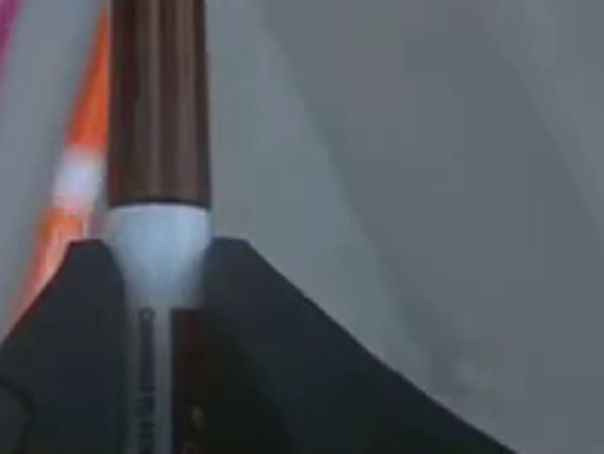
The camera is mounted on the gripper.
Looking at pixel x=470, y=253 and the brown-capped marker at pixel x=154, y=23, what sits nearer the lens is the brown-capped marker at pixel x=154, y=23.
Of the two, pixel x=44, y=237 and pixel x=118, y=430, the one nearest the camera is pixel x=118, y=430.
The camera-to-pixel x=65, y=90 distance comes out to 22.4 centimeters.
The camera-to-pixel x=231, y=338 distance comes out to 8.3 centimeters.
